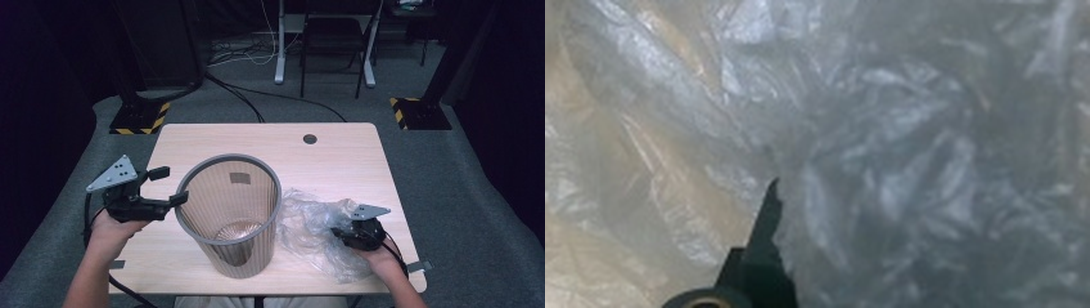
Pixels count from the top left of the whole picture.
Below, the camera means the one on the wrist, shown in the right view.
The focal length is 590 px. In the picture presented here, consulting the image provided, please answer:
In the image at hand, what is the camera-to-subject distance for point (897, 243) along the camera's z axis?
0.249 ft

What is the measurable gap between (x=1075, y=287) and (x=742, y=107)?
0.375ft

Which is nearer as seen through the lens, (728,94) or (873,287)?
(873,287)

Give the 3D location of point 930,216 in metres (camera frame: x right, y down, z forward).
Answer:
(0.015, 0.008, 0.076)

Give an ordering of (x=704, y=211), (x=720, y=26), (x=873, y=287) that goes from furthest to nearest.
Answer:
(x=720, y=26)
(x=704, y=211)
(x=873, y=287)

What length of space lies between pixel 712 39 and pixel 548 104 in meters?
0.054

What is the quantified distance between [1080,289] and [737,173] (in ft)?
0.336

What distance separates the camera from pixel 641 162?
168mm

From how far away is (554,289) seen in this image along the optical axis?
15.1 cm

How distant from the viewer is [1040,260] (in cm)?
7.1

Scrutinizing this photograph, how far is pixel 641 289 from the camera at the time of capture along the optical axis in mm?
147

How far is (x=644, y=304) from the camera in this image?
14.3 centimetres

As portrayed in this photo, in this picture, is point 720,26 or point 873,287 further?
point 720,26

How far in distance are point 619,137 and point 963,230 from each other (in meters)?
0.126

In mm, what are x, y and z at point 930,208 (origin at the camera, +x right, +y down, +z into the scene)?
(15, 7, 76)

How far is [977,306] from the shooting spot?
0.072 m

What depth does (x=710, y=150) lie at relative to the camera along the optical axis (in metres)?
0.164
